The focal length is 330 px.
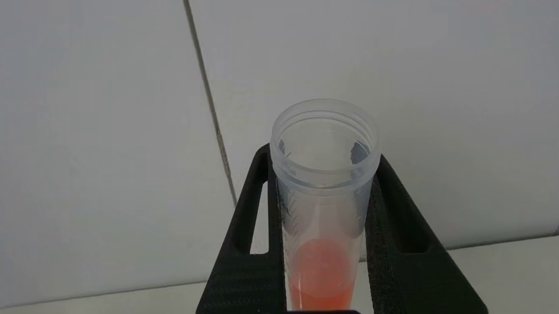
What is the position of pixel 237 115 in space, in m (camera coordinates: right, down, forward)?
(-0.035, -0.035, 0.283)

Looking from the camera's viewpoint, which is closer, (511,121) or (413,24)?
(413,24)

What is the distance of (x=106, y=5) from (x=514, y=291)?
0.478 meters

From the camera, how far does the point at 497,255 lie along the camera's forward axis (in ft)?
1.279

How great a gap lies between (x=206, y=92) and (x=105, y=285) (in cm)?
28.9

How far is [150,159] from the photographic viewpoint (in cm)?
30.4

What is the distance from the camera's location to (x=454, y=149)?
0.319 metres

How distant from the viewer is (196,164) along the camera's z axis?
0.309 meters

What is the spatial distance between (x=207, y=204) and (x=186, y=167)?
49 mm

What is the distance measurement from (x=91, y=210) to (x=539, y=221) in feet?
1.699

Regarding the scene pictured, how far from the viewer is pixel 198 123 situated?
0.285m

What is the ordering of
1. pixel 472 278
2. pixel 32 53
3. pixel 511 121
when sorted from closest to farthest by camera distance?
pixel 32 53 < pixel 511 121 < pixel 472 278

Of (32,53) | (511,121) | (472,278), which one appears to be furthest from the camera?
(472,278)

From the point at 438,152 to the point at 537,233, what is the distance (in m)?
0.218

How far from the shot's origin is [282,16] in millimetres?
241

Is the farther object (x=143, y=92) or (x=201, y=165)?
(x=201, y=165)

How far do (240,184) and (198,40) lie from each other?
0.141 metres

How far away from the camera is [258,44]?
25.1 cm

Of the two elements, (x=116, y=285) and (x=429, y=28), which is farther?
(x=116, y=285)

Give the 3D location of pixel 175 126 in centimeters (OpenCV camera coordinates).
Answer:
(-8.9, -2.6, 28.5)

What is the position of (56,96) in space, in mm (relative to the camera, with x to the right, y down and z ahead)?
(-176, -48, 266)

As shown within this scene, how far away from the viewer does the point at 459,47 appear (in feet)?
0.865

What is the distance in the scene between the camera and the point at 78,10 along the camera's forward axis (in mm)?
231
